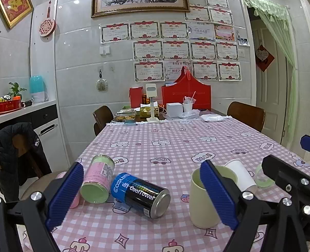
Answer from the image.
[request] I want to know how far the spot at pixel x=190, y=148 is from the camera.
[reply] 0.601 m
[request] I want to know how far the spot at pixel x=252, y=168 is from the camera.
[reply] 0.413 m
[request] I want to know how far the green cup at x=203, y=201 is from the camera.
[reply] 0.217 m
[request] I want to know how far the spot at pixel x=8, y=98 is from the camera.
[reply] 0.826 m
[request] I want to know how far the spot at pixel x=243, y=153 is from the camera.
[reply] 0.519 m
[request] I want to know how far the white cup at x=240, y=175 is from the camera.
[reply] 0.305 m
